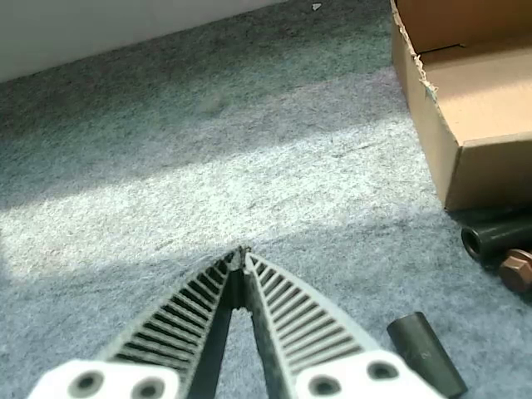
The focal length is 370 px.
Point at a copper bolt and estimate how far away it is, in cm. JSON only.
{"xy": [516, 269], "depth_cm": 16.7}
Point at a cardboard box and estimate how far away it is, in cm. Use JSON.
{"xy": [462, 51], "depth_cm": 28.1}
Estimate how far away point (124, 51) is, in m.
0.42
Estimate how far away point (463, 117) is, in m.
0.24
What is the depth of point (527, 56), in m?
0.26
